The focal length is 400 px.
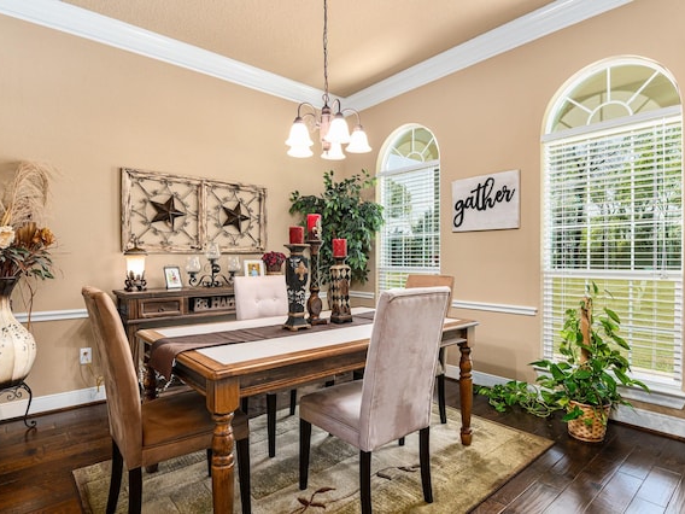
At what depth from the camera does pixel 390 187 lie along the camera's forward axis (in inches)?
179

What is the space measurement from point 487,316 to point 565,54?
215 cm

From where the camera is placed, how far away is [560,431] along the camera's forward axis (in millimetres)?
2667

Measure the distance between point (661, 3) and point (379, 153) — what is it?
2616 millimetres

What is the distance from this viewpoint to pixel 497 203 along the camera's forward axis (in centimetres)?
342

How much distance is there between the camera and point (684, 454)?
91.6 inches

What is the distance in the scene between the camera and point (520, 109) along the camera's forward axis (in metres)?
3.29

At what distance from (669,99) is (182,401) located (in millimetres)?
3441

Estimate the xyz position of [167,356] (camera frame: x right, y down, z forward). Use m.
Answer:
(-0.76, 0.43, 1.77)

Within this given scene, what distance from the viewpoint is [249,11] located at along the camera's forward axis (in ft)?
10.1

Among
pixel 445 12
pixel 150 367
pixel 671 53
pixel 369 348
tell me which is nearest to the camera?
pixel 369 348

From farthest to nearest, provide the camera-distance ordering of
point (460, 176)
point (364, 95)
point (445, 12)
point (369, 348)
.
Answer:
point (364, 95) > point (460, 176) > point (445, 12) > point (369, 348)

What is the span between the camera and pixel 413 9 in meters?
3.03

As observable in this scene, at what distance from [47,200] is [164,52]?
160 cm

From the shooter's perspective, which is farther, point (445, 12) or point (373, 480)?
point (445, 12)

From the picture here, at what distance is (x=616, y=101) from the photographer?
2.83 meters

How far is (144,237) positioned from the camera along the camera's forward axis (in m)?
3.52

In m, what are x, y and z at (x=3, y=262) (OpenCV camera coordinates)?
(-2.20, 0.04, 2.67)

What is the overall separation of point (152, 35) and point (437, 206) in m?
2.95

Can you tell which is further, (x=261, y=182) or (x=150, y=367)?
(x=261, y=182)

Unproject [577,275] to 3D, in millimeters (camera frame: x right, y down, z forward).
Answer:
(1775, 142, 3022)

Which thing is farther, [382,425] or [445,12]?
[445,12]

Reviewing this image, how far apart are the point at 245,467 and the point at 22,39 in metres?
3.38
